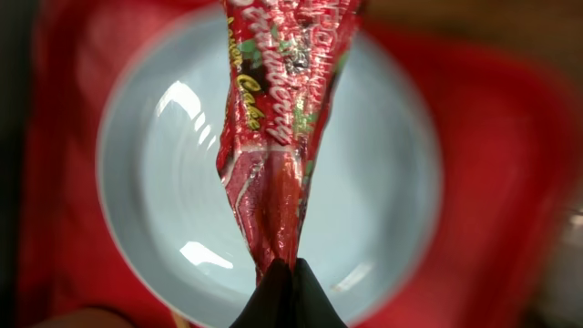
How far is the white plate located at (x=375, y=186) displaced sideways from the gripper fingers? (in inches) 1.8 in right, roughly.
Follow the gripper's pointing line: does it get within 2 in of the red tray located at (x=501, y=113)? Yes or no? No
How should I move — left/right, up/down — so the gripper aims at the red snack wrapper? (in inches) 0.0 in right and 2.7 in up, roughly.
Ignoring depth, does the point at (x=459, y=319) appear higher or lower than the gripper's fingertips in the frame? In the frame, the point at (x=459, y=319) appears lower than the gripper's fingertips.
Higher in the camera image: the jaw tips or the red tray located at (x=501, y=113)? In the camera image, the red tray located at (x=501, y=113) appears higher than the jaw tips.
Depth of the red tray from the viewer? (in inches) 5.7 in from the camera.
